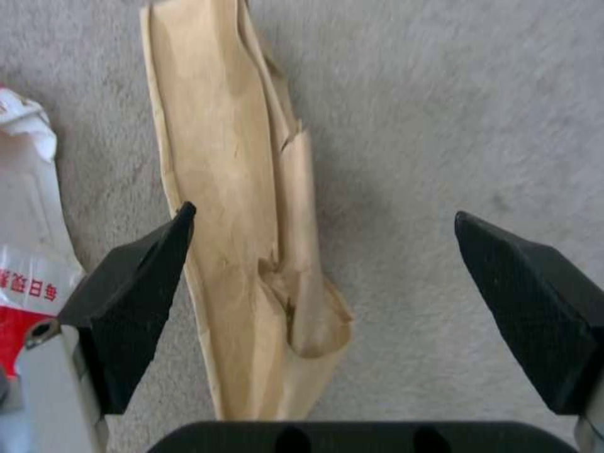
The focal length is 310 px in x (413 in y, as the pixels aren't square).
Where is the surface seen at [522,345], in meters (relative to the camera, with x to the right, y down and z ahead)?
(0.062, 0.025, 0.086)

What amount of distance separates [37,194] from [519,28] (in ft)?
1.071

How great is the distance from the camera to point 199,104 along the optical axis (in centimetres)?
18.1

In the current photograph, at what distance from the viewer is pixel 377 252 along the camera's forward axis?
195mm

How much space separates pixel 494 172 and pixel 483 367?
3.68 inches

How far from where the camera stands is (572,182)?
0.658 ft

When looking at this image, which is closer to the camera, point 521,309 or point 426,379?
point 521,309

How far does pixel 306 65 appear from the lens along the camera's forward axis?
211 millimetres

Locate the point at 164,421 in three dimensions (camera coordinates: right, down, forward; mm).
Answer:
(-83, 87, 184)

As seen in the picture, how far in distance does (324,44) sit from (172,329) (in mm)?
173

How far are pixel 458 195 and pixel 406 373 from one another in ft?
0.300

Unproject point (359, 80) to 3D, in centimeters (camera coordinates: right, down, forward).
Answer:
(3.8, -7.5, 20.9)

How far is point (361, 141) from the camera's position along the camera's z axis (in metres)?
0.204

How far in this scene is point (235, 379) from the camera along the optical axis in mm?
163

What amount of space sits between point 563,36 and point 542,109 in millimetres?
44

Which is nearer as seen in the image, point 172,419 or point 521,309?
point 521,309

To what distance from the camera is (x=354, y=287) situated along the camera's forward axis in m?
0.193

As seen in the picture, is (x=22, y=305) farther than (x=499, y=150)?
No

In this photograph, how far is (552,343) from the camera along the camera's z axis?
7.5 centimetres

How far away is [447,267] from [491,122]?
81 mm

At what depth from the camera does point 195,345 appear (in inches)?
7.44

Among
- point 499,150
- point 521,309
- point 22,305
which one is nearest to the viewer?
point 521,309

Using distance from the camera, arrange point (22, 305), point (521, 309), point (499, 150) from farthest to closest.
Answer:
point (499, 150)
point (22, 305)
point (521, 309)
